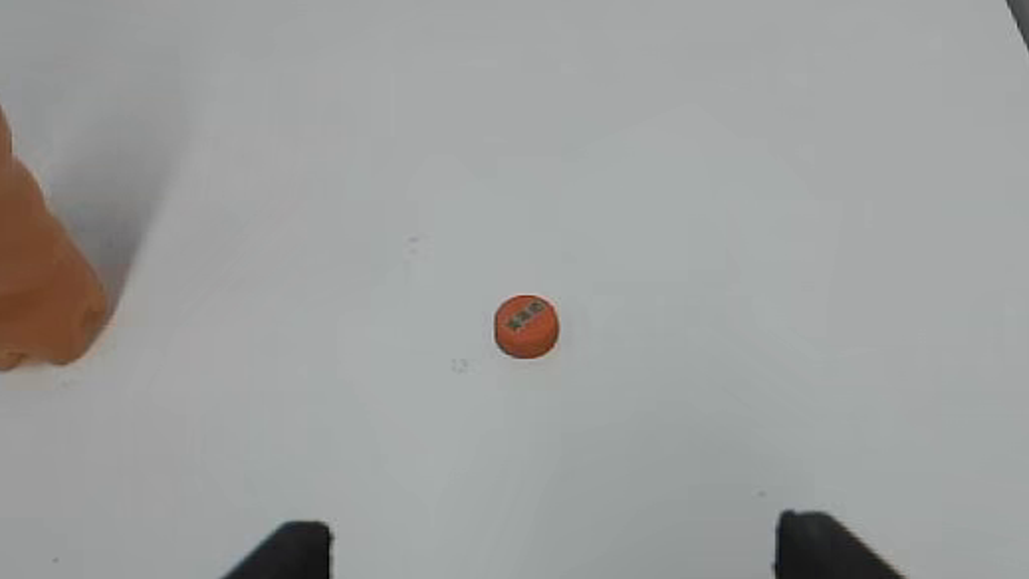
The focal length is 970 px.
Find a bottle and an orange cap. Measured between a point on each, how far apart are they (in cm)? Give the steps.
Bottle: at (20, 294), depth ≈ 42.0 cm
Orange cap: at (528, 328), depth ≈ 44.8 cm
Gap across the image ≈ 21.6 cm
Depth gap = 44.8 − 42.0 = 2.8 cm
Total distance = √(gap across the image² + depth gap²) = √(21.6² + 2.8²) = 21.8 cm
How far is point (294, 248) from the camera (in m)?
0.512
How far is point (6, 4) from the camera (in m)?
0.654
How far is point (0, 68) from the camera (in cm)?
61.1
